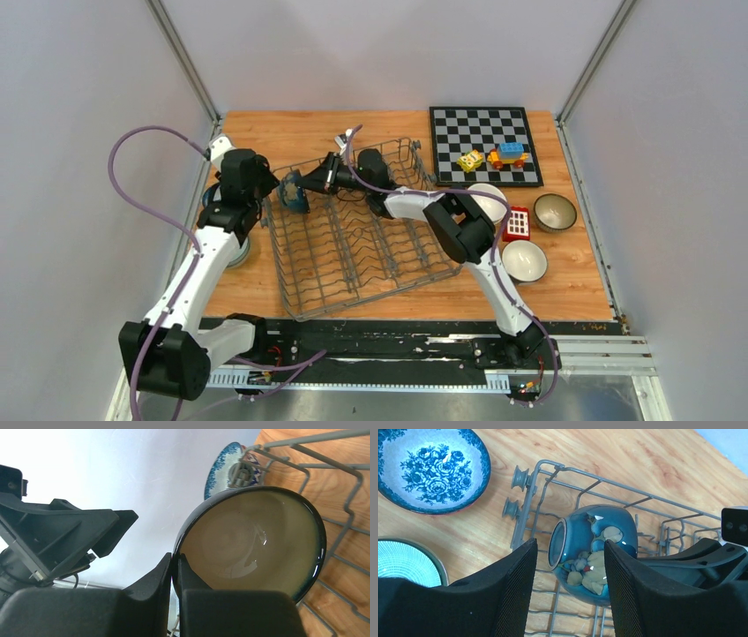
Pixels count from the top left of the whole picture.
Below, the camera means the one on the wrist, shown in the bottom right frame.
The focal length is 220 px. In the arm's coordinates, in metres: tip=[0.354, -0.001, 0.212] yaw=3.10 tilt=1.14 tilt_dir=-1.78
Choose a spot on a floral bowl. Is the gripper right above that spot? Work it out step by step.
Floral bowl: at (427, 463)
Going straight down, the gripper lands at: (523, 556)
Gap right in the picture ≈ -0.135 m
Gap up in the picture ≈ 0.109 m
Picture right, in the arm's axes = (cos(yaw), sin(yaw)) = (cos(3.10), sin(3.10)) = (-0.999, 0.042)
Picture up, in the arm's axes = (-sin(yaw), cos(yaw)) = (-0.042, -0.999)
Move = gap right × picture right + gap up × picture up = -0.135 × (-0.999, 0.042) + 0.109 × (-0.042, -0.999) = (0.130, -0.115) m
New position = tip + move = (0.354, -0.001) + (0.130, -0.115) = (0.484, -0.116) m
Distance to move = √(0.130² + (-0.115)²) = 0.174 m
Lined up (within 0.02 m)? 0.174 ≥ 0.02, so no
